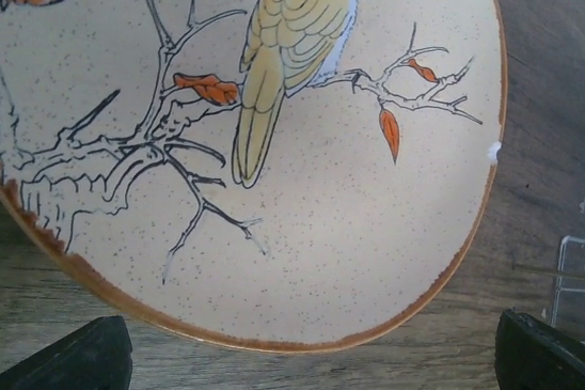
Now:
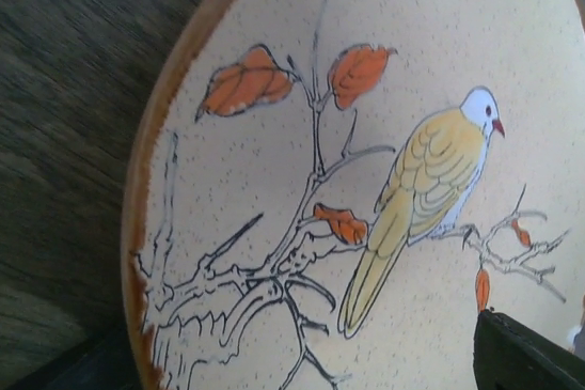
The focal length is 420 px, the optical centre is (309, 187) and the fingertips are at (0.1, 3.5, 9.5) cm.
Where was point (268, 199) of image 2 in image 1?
[121, 76]
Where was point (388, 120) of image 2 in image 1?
out of view
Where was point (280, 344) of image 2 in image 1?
[173, 198]
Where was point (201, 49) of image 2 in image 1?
out of view
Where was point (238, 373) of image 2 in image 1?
[131, 222]
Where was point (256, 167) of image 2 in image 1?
[97, 49]
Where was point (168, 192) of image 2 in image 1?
out of view
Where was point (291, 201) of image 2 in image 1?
[147, 75]
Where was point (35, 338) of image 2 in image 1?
out of view
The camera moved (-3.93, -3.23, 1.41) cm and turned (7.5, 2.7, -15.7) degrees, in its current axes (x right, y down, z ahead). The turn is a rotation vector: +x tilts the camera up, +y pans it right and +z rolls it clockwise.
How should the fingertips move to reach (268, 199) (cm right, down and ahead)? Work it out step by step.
In image 1: (121, 76)
Lens distortion: small
Without the rotation = (121, 76) rotated by (-7.5, -2.7, 15.7) degrees = (133, 83)
Shift in x = 133 - 268 = -135 px
Pixels from centre = 133 - 309 = -176 px
Depth = (focal length * move right - pixels from centre * move ahead) / shift = (420 * (-3.93) - (-176) * 1.41) / (-135) = (-1650.6 - (-248.16)) / (-135) = -1402.44 / (-135) = 10.4 cm
Right of the camera = (x - centre x) * depth / focal length = (268 - 309) * 10.4 / 420 = -1.0 cm
Down from the camera = (y - centre y) * depth / focal length = (199 - 187) * 10.4 / 420 = 0.3 cm
Offset = (right, down, depth) - fingertips = (-1.0, 0.3, 10.4) - (0.1, 3.5, 9.5) = (-1.1, -3.2, 0.9) cm
Between the fingers? no
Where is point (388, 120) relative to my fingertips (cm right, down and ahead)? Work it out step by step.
In image 1: out of view, so can't triangulate
Estimated depth: about 12.6 cm
Right of the camera = (x - centre x) * depth / focal length = (388 - 309) * 12.6 / 420 = 2.4 cm
Down from the camera = (y - centre y) * depth / focal length = (120 - 187) * 12.6 / 420 = -2.0 cm
Offset = (right, down, depth) - fingertips = (2.4, -2.0, 12.6) - (0.1, 3.5, 9.5) = (2.3, -5.5, 3.1) cm
Between the fingers? no
